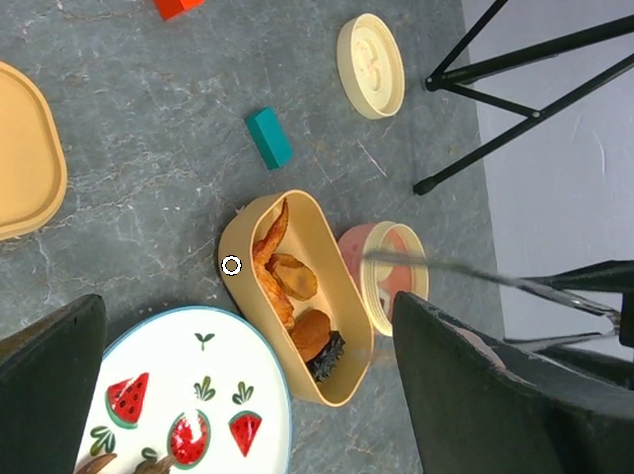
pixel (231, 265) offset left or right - Left by 1.3 cm
